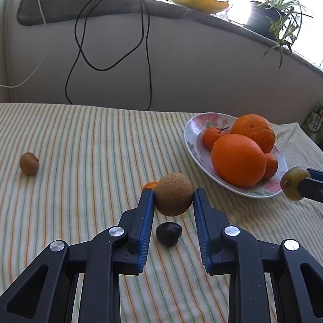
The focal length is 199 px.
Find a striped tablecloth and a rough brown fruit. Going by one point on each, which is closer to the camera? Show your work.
Striped tablecloth: at (49, 186), depth ≈ 18.7 cm
Rough brown fruit: at (174, 194), depth ≈ 11.6 cm
Comparison: 11.6 < 18.7
Answer: rough brown fruit
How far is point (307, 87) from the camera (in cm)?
66.1
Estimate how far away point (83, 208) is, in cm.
18.2
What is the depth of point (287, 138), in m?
0.41
